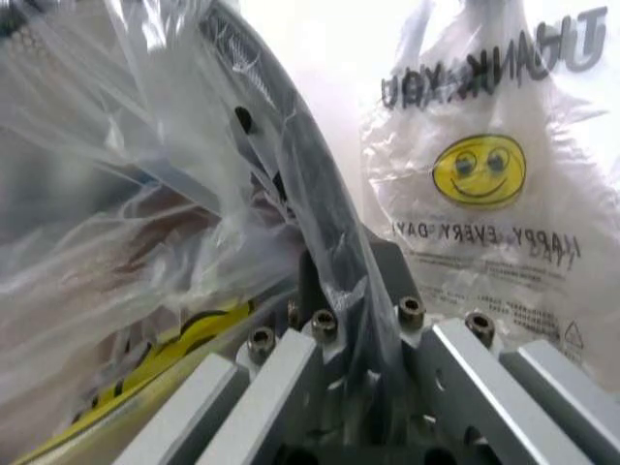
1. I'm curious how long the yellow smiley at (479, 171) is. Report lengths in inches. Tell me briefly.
The object referred to as the yellow smiley at (479, 171) is roughly 4.0 in long.
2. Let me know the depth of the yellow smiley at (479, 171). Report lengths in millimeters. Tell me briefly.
The yellow smiley at (479, 171) is at a depth of 369 mm.
